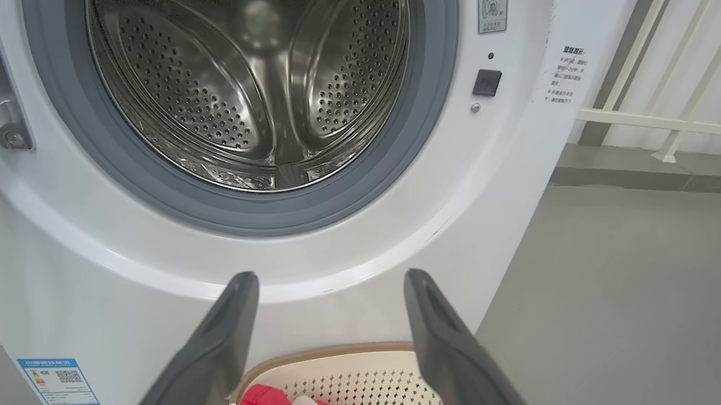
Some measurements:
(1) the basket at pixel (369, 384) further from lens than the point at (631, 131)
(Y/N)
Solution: N.
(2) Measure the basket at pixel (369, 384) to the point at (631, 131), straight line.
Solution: 68.9 in.
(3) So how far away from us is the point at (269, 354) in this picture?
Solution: 18.2 in.
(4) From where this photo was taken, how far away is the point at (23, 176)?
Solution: 12.2 in.
